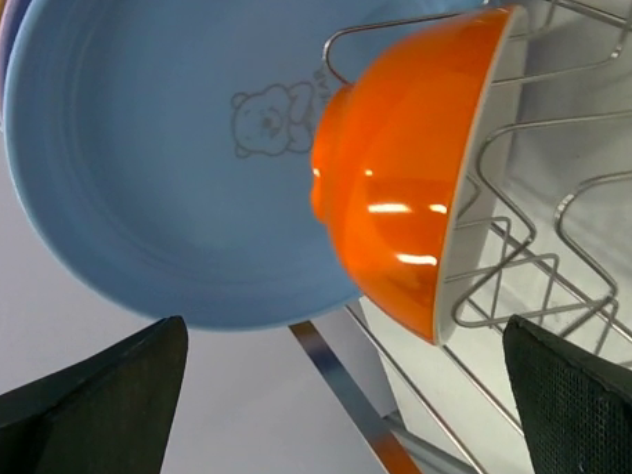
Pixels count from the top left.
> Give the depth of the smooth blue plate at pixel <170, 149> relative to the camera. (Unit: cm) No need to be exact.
approx. 22cm
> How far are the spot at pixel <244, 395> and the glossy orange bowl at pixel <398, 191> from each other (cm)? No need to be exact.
approx. 42cm
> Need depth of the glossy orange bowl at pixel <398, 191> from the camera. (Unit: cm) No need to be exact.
approx. 15cm
